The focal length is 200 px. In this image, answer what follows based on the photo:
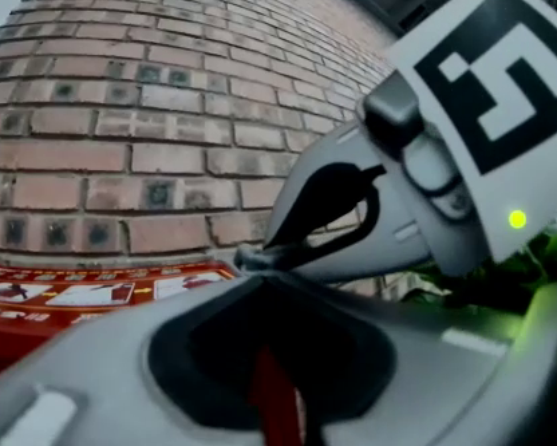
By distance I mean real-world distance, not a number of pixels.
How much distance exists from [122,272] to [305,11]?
1.146 meters

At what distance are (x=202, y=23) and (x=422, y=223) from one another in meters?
0.618

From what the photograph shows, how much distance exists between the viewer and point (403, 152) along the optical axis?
82 millimetres

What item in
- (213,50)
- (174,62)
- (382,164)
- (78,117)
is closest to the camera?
(382,164)

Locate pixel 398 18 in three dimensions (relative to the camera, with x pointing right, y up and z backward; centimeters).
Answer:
(157.9, 235.0, -149.0)

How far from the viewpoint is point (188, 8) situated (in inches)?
12.37

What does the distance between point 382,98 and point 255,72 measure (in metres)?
0.462

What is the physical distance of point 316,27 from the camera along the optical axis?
61.6cm

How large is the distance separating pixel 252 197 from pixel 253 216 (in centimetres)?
3.4

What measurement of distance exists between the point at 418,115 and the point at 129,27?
0.560 meters

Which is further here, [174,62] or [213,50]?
[213,50]

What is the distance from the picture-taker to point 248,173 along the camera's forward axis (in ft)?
1.181

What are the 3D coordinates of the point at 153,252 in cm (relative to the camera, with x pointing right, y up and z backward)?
(-17.8, -4.9, -26.4)

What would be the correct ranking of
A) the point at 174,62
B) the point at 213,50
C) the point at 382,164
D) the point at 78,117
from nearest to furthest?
the point at 382,164, the point at 78,117, the point at 174,62, the point at 213,50

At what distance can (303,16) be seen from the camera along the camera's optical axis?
58.4 cm

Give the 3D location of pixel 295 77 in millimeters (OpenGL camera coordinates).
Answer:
(56, 405, -473)

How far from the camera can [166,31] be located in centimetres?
28.4

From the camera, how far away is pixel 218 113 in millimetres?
339

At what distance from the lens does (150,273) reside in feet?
0.676

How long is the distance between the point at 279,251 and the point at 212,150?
26.1 centimetres

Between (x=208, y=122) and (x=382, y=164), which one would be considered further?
(x=208, y=122)

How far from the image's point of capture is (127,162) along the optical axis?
0.820 feet

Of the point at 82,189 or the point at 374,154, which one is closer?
the point at 374,154
